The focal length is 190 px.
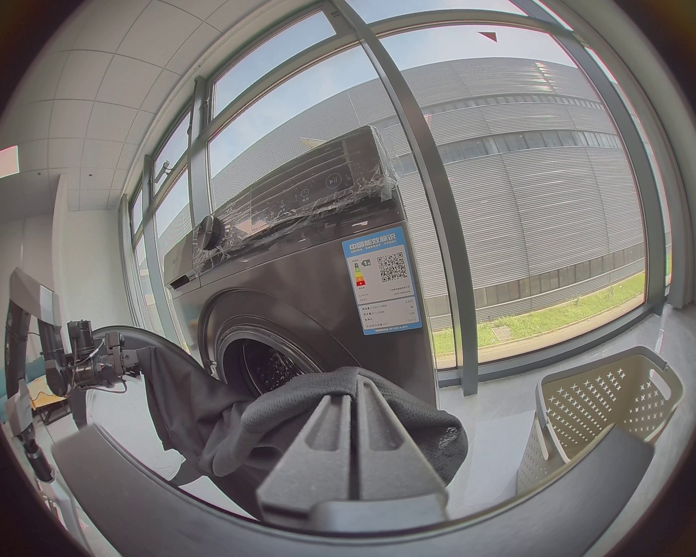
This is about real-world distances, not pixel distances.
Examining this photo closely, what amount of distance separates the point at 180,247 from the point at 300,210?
0.337 metres

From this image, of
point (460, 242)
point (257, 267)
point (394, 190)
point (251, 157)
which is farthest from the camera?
point (251, 157)

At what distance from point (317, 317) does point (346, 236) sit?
0.103m

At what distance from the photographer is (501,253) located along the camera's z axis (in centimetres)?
62.9

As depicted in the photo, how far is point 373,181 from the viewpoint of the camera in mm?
170

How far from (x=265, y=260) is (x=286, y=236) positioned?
4.9 centimetres

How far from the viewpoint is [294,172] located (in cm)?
20.7

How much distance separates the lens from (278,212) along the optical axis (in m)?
0.212

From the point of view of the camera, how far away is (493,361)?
2.305 feet

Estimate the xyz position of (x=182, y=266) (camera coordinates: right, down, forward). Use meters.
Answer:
(-0.345, -0.025, 0.314)

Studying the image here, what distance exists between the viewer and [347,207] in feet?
0.614

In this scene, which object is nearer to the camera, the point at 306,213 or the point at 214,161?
the point at 306,213

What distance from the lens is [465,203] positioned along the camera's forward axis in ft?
2.112

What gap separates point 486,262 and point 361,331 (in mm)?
712

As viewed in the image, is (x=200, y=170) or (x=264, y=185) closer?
(x=264, y=185)

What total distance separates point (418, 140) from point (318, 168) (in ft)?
1.999

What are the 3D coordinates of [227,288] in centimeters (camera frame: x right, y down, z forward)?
(-19.8, 1.7, 27.5)

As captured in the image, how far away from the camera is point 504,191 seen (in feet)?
1.904

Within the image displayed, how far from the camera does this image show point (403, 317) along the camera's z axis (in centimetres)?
19.2

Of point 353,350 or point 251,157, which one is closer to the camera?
point 353,350

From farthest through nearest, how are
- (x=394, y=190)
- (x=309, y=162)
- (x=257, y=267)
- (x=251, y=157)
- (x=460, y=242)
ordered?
(x=251, y=157)
(x=460, y=242)
(x=257, y=267)
(x=309, y=162)
(x=394, y=190)

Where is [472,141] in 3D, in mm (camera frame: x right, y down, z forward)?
(502, -559, 574)

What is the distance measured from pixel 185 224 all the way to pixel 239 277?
68.18 inches
